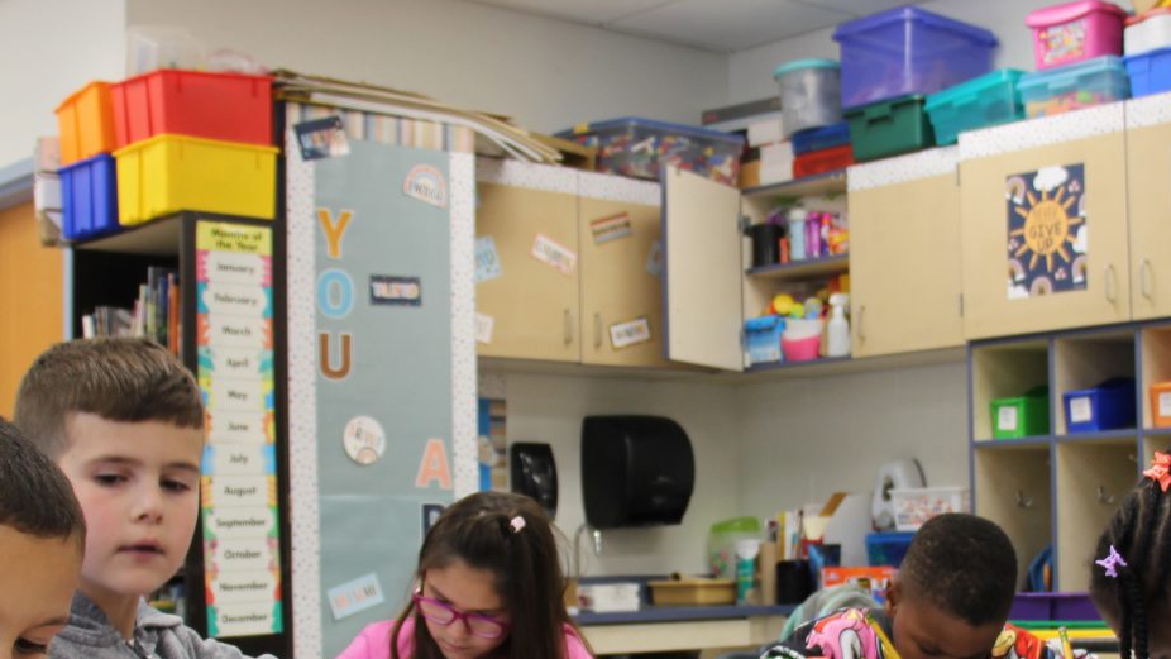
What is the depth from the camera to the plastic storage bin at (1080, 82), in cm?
505.1
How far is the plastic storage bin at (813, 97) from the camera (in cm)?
589.1
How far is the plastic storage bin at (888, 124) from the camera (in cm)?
557.8
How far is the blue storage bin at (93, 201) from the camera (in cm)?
469.5
